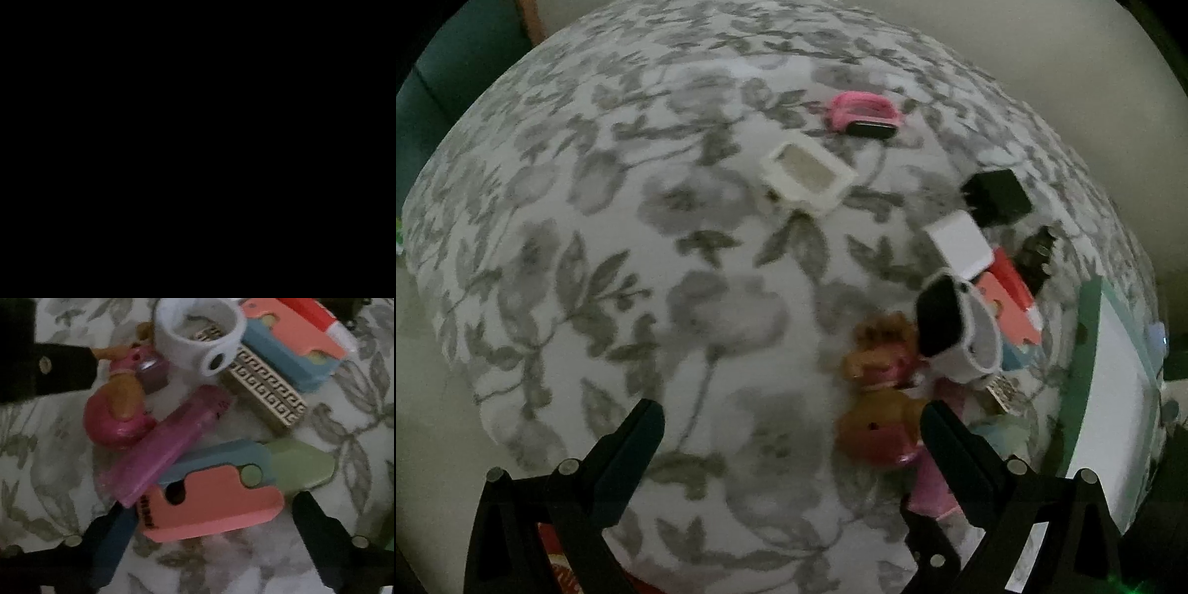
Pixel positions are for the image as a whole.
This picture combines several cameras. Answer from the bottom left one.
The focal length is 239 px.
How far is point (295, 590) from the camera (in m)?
0.107
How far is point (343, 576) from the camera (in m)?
0.060
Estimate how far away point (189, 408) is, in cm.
12.3
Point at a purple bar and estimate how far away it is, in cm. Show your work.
Pixel: (168, 442)
Edge pixels: (153, 428), (181, 456)
Size in pixels = √((181 - 153)² + (456 - 428)²) = 40 px
True size ≈ 1.9 cm
Distance = focal length · true size / size in pixels = 239 · 1.9 / 40 = 11.4 cm
